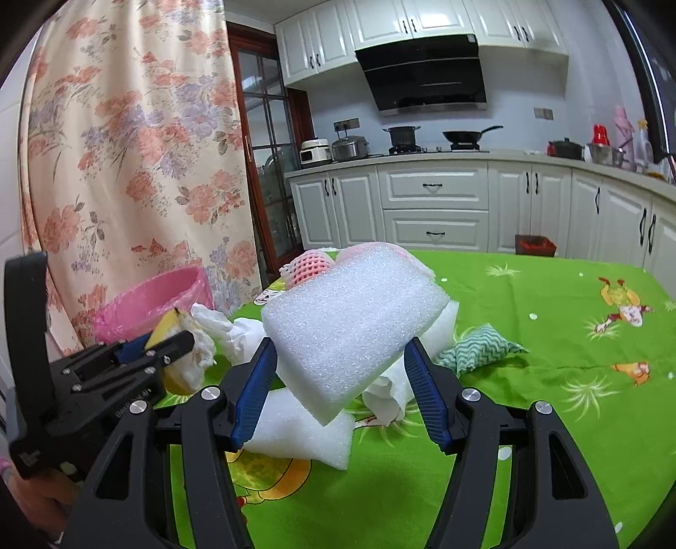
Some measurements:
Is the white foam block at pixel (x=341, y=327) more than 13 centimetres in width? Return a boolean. False
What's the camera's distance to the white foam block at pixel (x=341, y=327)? Approximately 11.4 centimetres.
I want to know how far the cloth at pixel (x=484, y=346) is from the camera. Approximately 20.8 centimetres.
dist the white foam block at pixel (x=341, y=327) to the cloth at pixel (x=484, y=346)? Approximately 16.7 centimetres.
